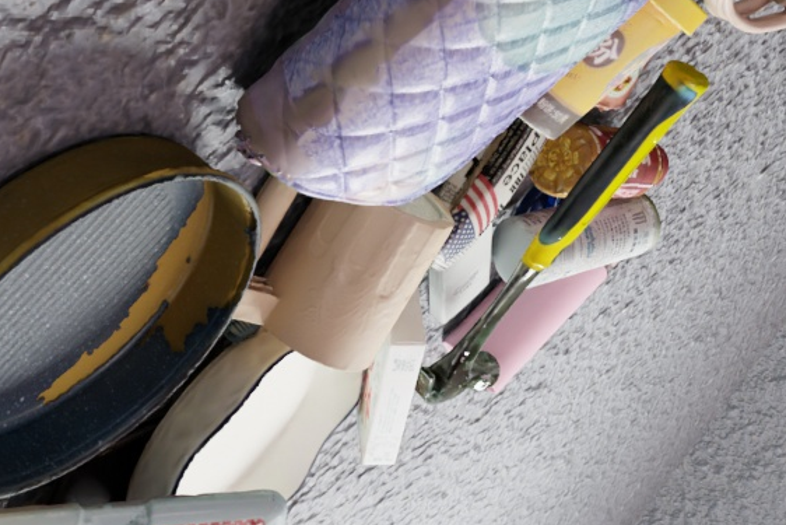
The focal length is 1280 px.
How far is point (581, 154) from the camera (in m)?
0.988
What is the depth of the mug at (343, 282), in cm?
74.9
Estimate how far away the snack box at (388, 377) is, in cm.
91.1
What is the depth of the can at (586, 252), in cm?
105.2
